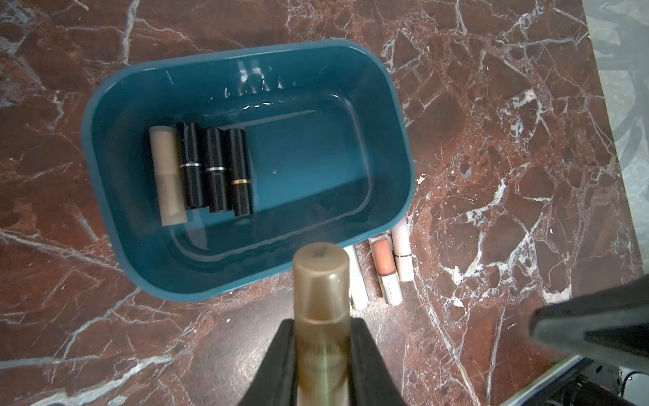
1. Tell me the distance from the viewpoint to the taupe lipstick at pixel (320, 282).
approx. 2.8 in
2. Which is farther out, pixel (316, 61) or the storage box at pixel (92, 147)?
pixel (316, 61)
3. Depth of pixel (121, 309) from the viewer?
approx. 8.2 in
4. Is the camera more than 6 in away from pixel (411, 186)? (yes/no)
yes
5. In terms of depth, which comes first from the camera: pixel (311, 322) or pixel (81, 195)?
pixel (311, 322)
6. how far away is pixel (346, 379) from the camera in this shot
approx. 3.1 in
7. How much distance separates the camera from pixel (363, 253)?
approx. 10.7 in
